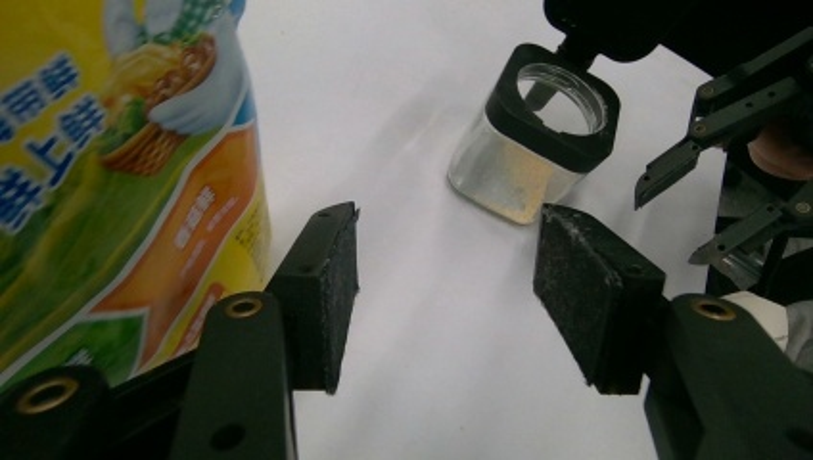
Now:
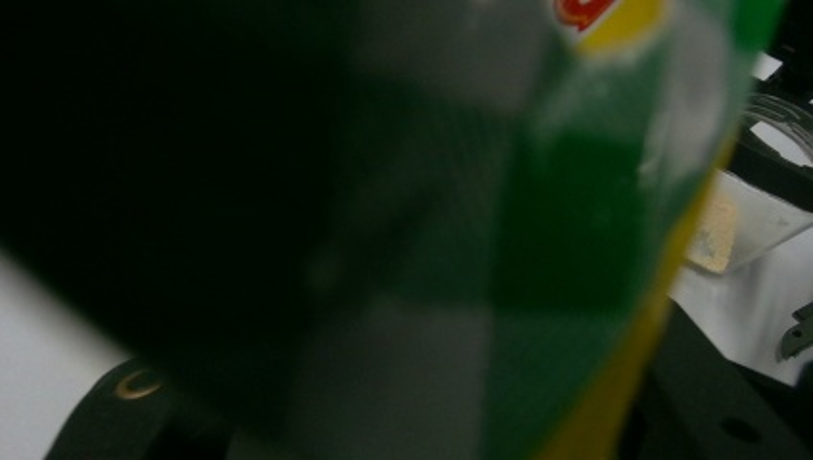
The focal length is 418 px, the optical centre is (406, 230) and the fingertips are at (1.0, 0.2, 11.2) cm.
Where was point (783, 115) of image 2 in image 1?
[568, 83]
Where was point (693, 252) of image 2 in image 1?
[506, 207]
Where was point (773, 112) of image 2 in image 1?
[562, 80]
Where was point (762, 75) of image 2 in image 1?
[551, 46]
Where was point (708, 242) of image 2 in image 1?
[522, 197]
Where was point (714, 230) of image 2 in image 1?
[528, 187]
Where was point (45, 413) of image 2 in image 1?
out of view
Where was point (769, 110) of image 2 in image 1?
[560, 79]
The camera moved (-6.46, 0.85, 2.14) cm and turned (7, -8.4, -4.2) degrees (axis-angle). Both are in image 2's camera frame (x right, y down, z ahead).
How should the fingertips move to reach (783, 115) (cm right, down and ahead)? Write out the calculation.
Same point in image 1: (568, 83)
Lens distortion: small
With the camera's turn undone = (568, 83) rotated by (-7, 8.4, 4.2) degrees = (645, 145)
Disparity in x = 645 - 783 = -138 px
Pixels from centre = 645 - 406 = 239 px
Depth = (focal length * move right - pixels from centre * move ahead) / disparity = (418 * (-6.46) - 239 * 2.14) / (-138) = (-2700.28 - 511.46) / (-138) = -3211.74 / (-138) = 23.3 cm
Right of the camera ≈ 21.2 cm
Down from the camera ≈ -6.5 cm
From the fingertips = (right, down, depth) - fingertips = (21.2, -6.5, 23.3) - (1.0, 0.2, 11.2) = (20.2, -6.7, 12.1) cm
Between the fingers? no
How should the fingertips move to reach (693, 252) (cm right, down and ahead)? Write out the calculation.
Same point in image 1: (506, 207)
Lens distortion: small
With the camera's turn undone = (506, 207) rotated by (-7, 8.4, 4.2) degrees = (574, 268)
Disparity in x = 574 - 693 = -119 px
Pixels from centre = 574 - 406 = 168 px
Depth = (focal length * move right - pixels from centre * move ahead) / disparity = (418 * (-6.46) - 168 * 2.14) / (-119) = (-2700.28 - 359.52) / (-119) = -3059.8 / (-119) = 25.7 cm
Right of the camera ≈ 17.8 cm
Down from the camera ≈ 1.4 cm
From the fingertips = (right, down, depth) - fingertips = (17.8, 1.4, 25.7) - (1.0, 0.2, 11.2) = (16.8, 1.2, 14.5) cm
Between the fingers? no
